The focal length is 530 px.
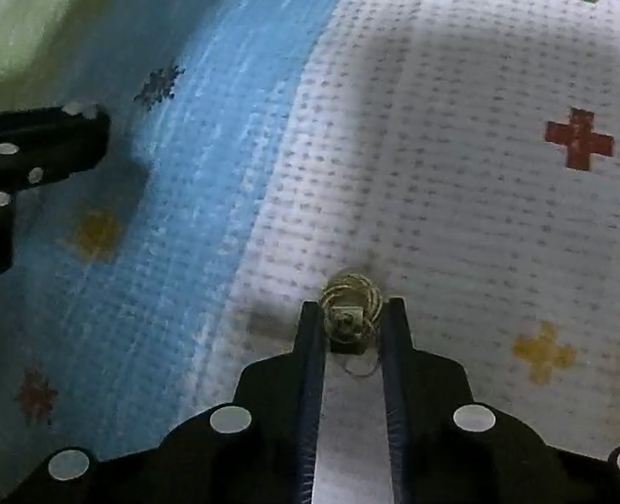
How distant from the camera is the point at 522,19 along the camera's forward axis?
0.460 feet

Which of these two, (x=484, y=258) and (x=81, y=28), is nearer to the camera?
(x=484, y=258)

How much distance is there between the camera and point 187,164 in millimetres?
161

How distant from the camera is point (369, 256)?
135 mm

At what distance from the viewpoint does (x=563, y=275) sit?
0.389ft

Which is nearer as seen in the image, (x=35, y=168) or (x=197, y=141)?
(x=35, y=168)

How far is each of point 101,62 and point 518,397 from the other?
19.0 cm

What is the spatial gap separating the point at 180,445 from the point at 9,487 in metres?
0.12

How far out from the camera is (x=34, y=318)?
6.39 inches

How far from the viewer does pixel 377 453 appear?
0.396 feet

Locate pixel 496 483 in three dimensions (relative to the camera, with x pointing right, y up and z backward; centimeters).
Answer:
(2.5, -3.3, -6.5)

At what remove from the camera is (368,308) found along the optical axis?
129mm

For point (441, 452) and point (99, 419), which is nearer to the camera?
point (441, 452)

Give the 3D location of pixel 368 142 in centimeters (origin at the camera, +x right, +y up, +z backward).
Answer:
(1.6, 3.1, -14.4)

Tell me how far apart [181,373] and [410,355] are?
0.07m

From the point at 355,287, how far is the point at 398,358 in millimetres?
35

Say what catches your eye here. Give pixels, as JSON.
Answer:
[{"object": "round golden ring-like ornament", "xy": [352, 299]}]

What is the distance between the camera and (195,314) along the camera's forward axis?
0.15 metres
